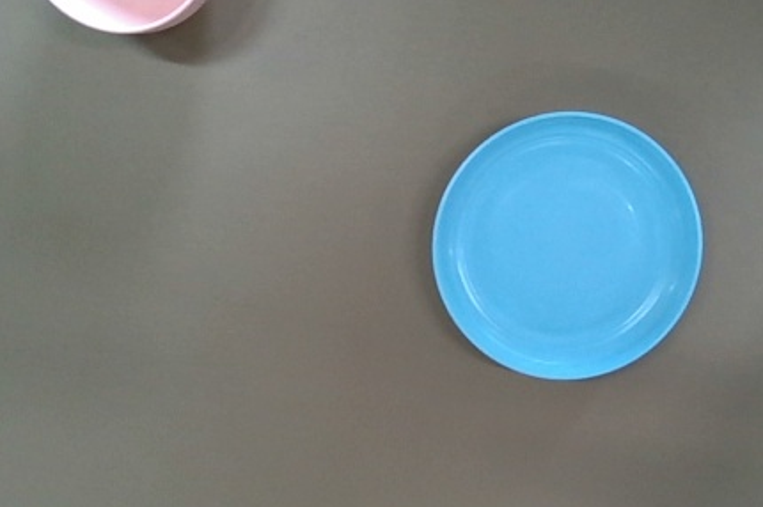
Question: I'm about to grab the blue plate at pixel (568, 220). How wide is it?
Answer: The blue plate at pixel (568, 220): about 20.0 cm.

